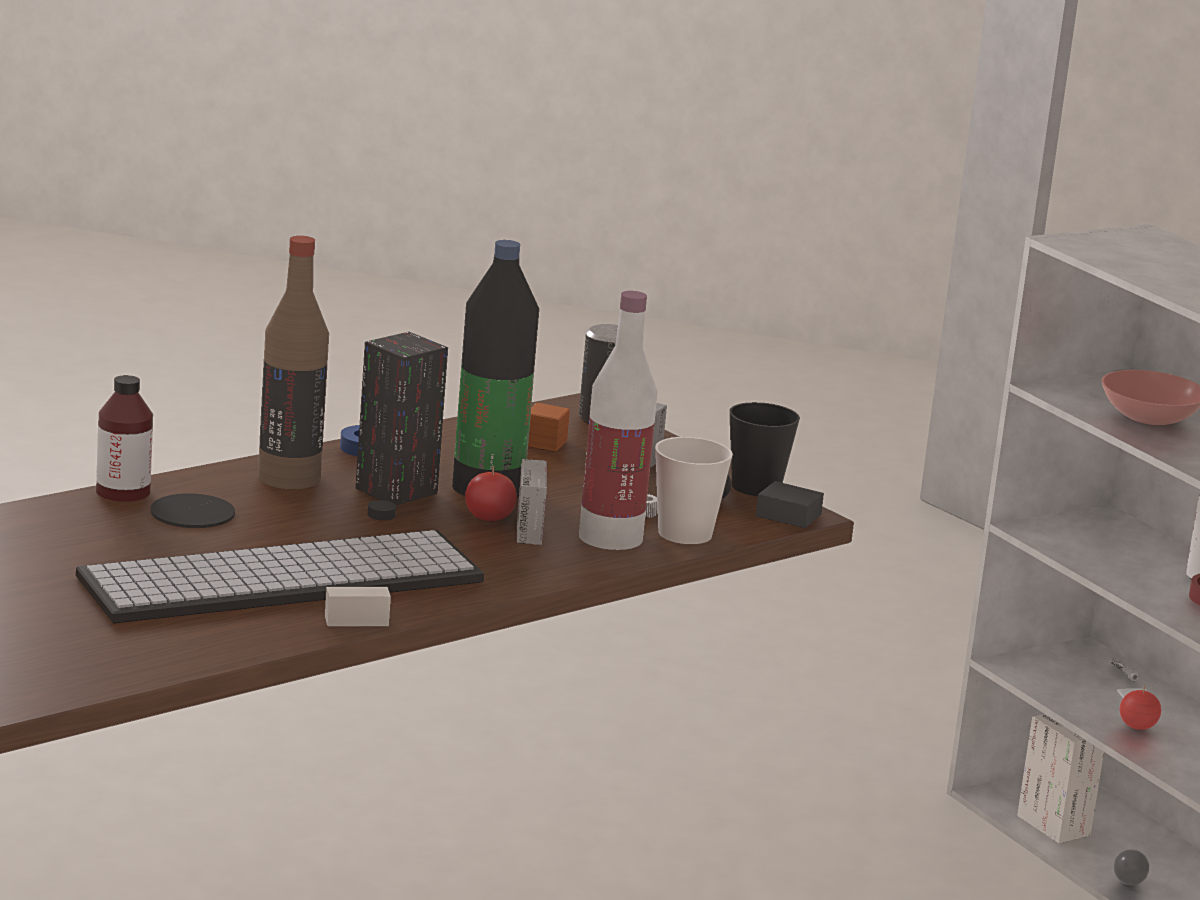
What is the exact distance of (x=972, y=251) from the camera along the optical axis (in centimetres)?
579.5

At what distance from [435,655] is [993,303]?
1374 mm

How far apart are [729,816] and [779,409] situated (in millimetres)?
1086

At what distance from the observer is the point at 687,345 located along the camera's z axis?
681.0cm

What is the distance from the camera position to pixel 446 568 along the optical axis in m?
3.388

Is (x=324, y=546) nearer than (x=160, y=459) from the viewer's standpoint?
Yes

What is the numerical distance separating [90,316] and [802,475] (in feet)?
5.437

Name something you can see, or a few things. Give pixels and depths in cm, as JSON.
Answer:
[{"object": "bottle", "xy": [294, 379], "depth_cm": 357.0}, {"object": "coaster", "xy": [192, 510], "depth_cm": 351.7}]

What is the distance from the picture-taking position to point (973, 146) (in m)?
5.749

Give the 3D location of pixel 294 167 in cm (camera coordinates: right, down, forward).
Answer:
(-71.4, -66.1, 706.0)

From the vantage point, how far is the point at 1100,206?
6.650 m

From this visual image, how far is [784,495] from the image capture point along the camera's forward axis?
366.1 cm

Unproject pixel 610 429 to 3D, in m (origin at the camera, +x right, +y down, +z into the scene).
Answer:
(0.012, -0.024, 3.479)

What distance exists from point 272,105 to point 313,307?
3.541 metres

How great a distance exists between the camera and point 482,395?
3.595 metres

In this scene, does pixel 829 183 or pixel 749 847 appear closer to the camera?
pixel 749 847

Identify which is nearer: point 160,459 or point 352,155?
point 160,459

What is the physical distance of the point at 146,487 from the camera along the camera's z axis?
11.642ft
